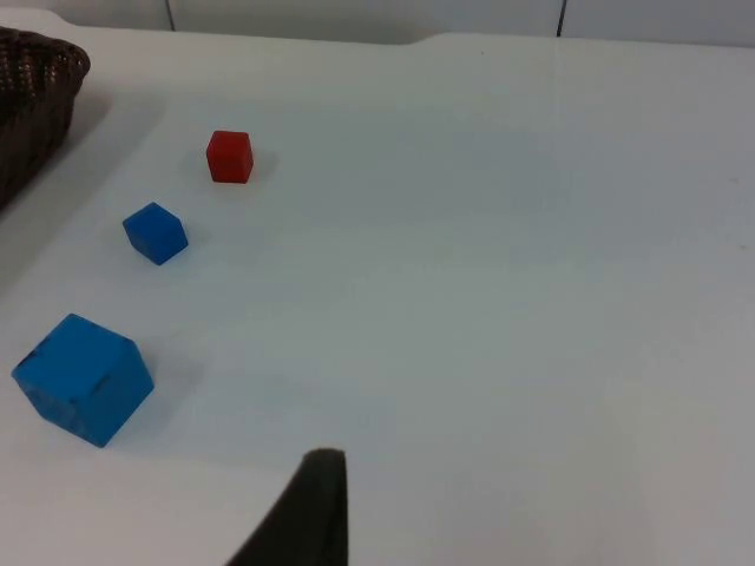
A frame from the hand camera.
- Is the big blue cube at (84, 377) nearer to the camera than the small red cube at (230, 156), or the other way round?
- The big blue cube
- How far off is the big blue cube at (84, 377) from the small red cube at (230, 156)?
- ~23.2 centimeters
- gripper aperture needed for the small red cube at (230, 156)?
- ~3.7 centimeters
- To grasp the small blue cube at (156, 231), what opening width is needed?
- ~4.0 centimeters
